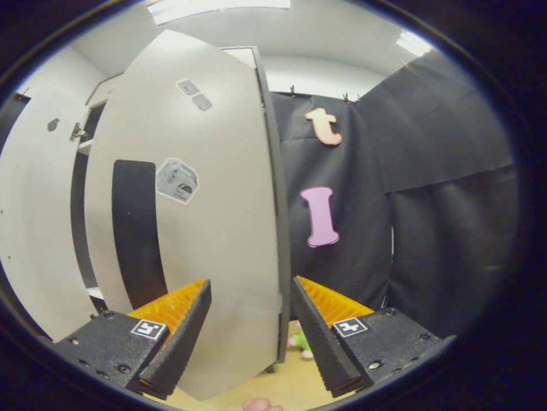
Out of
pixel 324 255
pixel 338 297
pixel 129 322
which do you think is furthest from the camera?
pixel 324 255

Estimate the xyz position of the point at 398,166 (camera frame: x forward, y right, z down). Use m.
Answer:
(0.768, 0.660, -0.225)

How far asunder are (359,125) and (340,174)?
435 millimetres

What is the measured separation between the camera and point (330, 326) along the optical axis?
7.5 centimetres

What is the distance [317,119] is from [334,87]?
0.437m

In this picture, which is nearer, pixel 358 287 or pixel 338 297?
pixel 338 297

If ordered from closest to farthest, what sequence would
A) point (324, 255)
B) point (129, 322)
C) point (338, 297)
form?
1. point (129, 322)
2. point (338, 297)
3. point (324, 255)

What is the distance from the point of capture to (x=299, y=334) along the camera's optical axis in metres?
0.479

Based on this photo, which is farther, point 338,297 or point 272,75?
point 272,75

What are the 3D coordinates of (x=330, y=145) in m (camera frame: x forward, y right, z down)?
(0.904, 0.313, -0.358)

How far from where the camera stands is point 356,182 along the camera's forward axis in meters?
0.886

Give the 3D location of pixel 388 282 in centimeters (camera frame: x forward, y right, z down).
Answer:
(84.6, 71.4, 50.4)

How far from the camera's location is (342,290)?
821mm

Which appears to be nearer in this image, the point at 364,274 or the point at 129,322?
the point at 129,322

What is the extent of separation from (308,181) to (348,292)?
696mm

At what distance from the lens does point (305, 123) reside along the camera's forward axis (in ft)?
2.989

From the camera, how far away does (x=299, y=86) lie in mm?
955

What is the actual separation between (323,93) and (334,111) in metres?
0.195

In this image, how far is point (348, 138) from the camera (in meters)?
0.914

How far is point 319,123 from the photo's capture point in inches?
35.90

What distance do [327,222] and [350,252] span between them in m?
0.219

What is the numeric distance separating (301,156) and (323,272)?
0.647 metres

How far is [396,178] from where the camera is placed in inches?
31.43
